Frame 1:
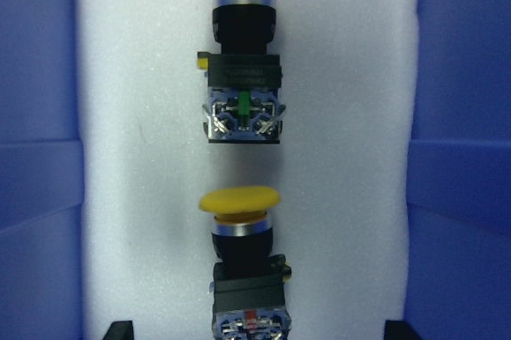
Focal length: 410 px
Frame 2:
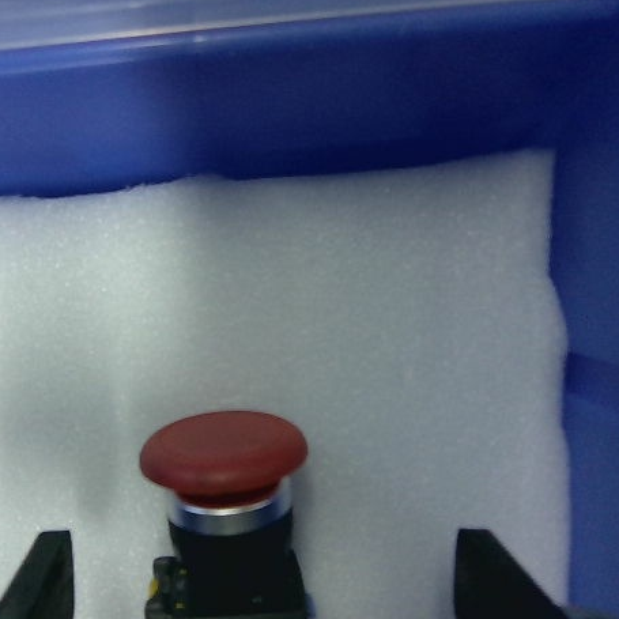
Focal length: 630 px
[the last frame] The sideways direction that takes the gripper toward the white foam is left.
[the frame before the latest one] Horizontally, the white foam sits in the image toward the right.
